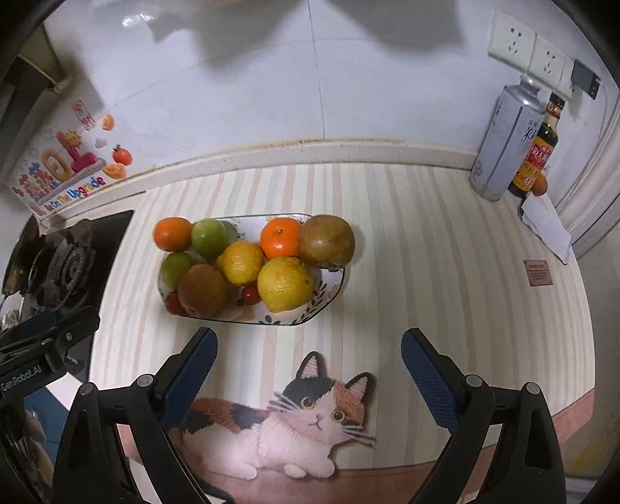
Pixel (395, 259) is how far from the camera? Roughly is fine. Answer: 32 centimeters
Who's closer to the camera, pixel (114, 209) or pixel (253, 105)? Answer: Pixel (253, 105)
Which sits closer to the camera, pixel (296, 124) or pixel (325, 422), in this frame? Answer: Pixel (325, 422)
